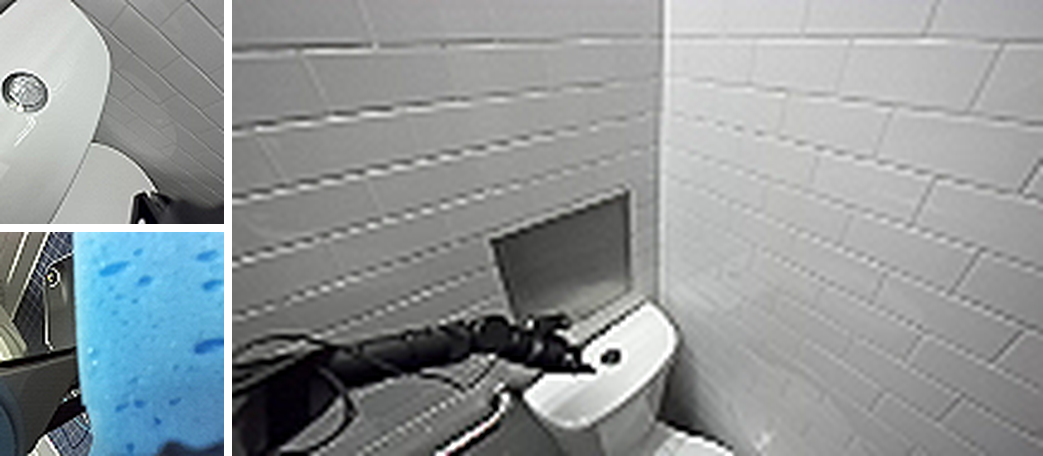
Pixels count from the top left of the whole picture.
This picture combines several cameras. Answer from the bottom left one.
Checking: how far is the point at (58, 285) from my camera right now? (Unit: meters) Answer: 0.642 meters
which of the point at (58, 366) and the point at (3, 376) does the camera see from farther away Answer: the point at (58, 366)
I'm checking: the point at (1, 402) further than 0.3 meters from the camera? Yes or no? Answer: no
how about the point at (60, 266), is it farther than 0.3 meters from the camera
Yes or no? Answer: yes
